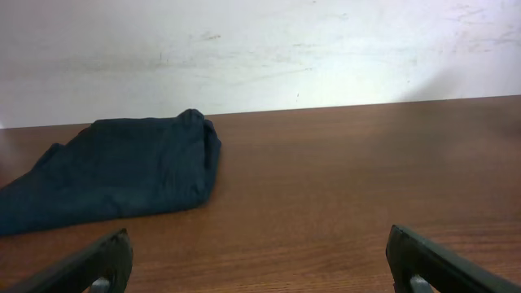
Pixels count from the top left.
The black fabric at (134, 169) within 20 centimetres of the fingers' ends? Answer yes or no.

no

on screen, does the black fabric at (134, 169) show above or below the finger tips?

above

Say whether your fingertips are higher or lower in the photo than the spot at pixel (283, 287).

higher

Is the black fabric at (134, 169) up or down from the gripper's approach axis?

down

